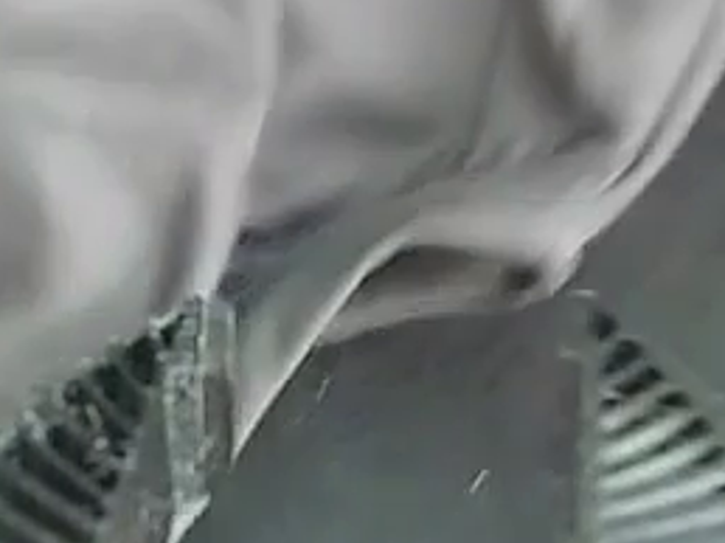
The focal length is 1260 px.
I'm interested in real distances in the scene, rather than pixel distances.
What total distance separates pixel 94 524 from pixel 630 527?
1.32 inches

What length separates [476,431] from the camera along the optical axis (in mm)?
274

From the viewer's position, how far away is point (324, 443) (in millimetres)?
267

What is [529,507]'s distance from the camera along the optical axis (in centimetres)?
27.9

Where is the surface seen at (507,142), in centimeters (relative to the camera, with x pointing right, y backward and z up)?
(2.8, -24.7, 2.5)

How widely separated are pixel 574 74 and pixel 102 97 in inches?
4.01

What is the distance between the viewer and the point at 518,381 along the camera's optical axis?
0.898ft

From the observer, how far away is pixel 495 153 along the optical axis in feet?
0.811

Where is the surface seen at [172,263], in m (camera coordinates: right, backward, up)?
(-0.026, -0.173, 0.001)

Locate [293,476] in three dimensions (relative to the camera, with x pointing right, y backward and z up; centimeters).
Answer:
(-1.4, -26.6, -4.2)

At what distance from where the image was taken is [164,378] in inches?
3.86

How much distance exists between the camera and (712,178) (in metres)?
0.276

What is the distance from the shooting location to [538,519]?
27.9cm

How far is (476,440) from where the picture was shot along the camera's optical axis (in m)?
0.274
